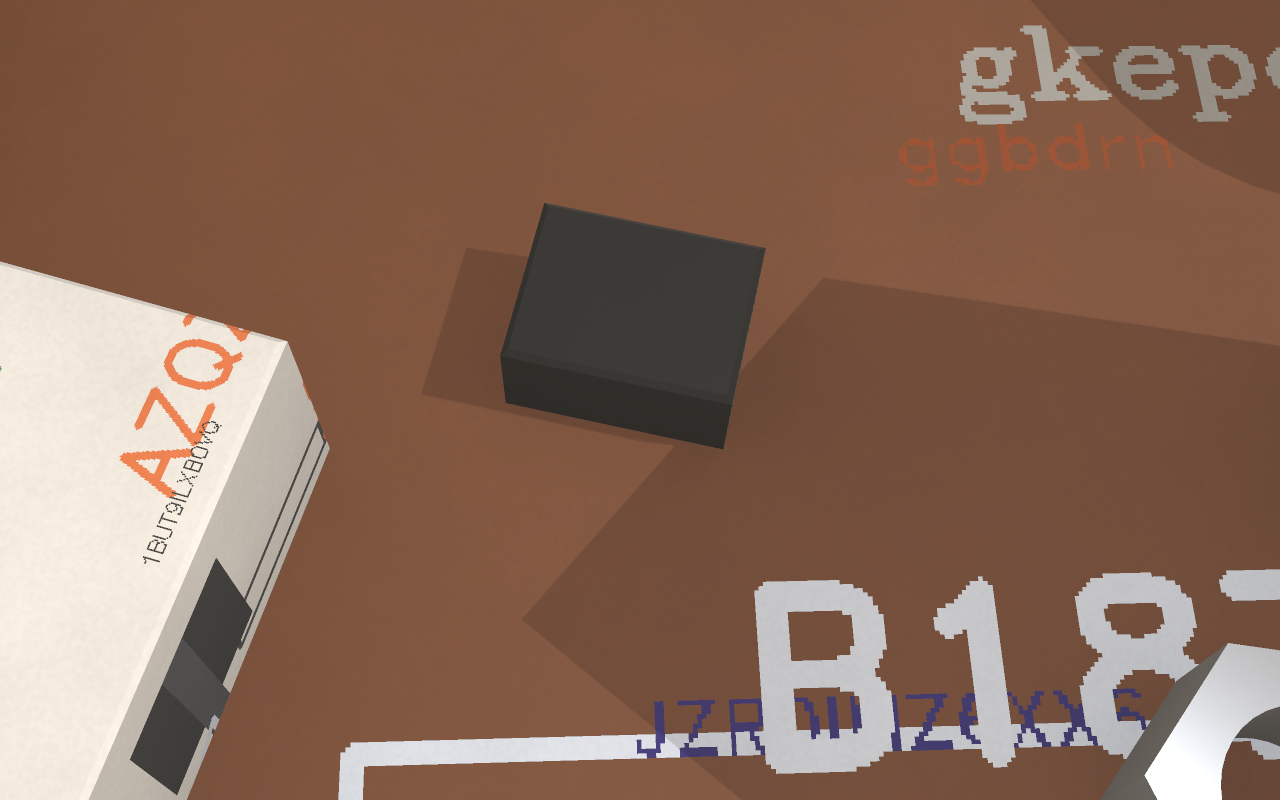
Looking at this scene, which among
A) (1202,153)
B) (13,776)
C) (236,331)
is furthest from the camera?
(1202,153)

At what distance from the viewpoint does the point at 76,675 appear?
0.599 feet

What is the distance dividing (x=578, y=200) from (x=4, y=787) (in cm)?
12.7

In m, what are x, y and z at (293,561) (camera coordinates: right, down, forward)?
(-0.051, 0.024, 0.229)

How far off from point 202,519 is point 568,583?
0.059 metres

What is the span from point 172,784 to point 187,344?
0.058 metres

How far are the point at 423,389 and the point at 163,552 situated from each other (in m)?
0.061

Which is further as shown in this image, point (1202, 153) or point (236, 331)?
point (1202, 153)

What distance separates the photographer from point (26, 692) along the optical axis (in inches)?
7.15

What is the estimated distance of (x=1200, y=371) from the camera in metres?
0.246

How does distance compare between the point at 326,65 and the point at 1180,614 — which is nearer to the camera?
the point at 1180,614

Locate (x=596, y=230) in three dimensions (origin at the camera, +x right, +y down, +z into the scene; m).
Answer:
(-0.007, -0.025, 0.233)

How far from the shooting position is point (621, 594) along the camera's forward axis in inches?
8.98

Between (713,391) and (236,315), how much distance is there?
7.9 cm

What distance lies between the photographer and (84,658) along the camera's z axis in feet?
0.602

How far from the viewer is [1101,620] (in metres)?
0.229

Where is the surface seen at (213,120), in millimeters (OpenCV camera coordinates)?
(-72, -47, 261)

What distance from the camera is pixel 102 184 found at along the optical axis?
0.836 feet

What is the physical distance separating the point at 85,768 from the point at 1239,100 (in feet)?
0.697

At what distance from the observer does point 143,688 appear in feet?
0.608

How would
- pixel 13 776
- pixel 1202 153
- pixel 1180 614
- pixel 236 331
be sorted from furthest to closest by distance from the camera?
pixel 1202 153, pixel 1180 614, pixel 236 331, pixel 13 776

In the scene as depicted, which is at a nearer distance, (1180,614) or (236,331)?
(236,331)

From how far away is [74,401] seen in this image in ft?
0.647
